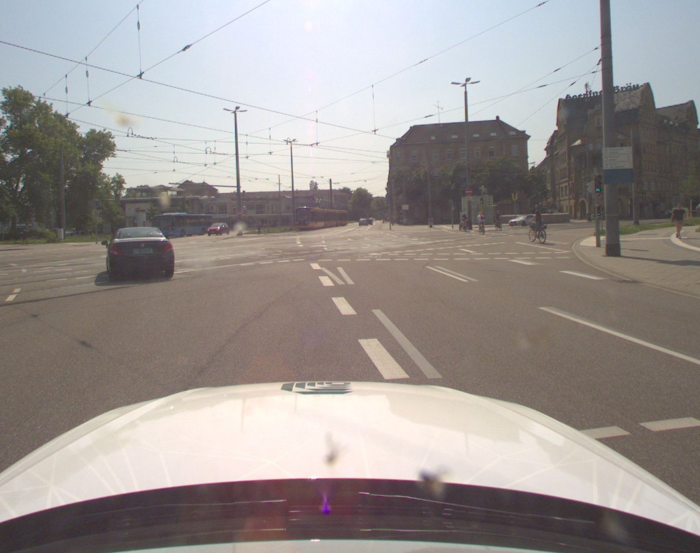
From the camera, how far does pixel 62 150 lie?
51.4m

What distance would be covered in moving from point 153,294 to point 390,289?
507 centimetres

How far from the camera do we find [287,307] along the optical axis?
7.67 m

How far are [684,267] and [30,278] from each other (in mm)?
18162

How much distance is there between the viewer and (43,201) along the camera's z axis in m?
49.8

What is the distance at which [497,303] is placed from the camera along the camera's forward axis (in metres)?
8.04

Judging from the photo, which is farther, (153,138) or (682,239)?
(682,239)

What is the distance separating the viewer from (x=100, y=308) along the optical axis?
7.45 meters

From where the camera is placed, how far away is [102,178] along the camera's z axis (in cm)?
6207

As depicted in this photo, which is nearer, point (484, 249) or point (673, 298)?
point (673, 298)

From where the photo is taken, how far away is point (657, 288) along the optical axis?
32.0 feet

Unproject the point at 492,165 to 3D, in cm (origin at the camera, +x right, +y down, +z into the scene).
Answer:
(2320, -1835, 7160)

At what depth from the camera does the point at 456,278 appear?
11161mm

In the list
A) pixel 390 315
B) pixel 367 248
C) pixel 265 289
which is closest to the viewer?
pixel 390 315

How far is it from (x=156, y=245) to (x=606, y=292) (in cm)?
1035

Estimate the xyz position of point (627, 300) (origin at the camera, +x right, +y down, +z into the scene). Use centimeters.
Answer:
(501, 38, 845)

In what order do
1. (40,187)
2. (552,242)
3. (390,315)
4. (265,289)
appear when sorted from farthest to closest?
(40,187) > (552,242) > (265,289) > (390,315)

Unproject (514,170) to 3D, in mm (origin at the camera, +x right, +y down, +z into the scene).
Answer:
(26611, -17464, 71206)

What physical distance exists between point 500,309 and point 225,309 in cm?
468

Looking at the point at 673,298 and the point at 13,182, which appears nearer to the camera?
the point at 673,298

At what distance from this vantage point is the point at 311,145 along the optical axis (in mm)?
22367

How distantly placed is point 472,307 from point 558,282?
12.9ft

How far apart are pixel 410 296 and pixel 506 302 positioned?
174 centimetres
